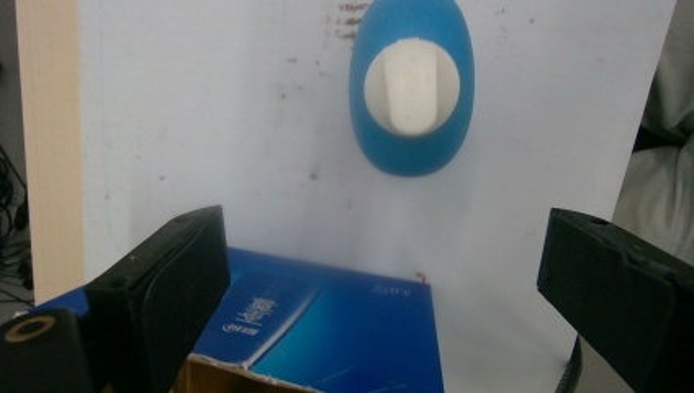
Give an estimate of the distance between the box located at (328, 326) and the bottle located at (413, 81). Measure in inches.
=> 7.1
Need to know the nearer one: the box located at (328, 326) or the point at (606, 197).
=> box located at (328, 326)
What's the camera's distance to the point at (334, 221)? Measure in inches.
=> 13.1
